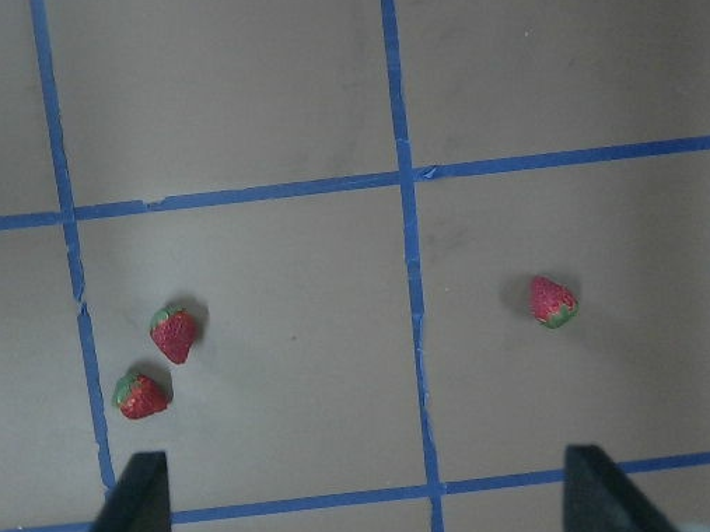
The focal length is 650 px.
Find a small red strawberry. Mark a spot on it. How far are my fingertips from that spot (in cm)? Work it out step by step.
Where the fingertips would meet: at (362, 462), depth ≈ 16.0 cm
Small red strawberry: at (555, 304), depth ≈ 44.6 cm
Ahead = object depth − fingertip depth = 44.6 − 16.0 = 28.6 cm
Right of the fingertips ≈ 15.4 cm
Down from the fingertips ≈ -0.6 cm
Total distance = √(ahead² + right² + down²) = √(28.6² + 15.4² + (-0.6)²) = 32.5 cm
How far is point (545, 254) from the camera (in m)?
0.47
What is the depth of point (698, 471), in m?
0.49
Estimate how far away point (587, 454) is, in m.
0.14
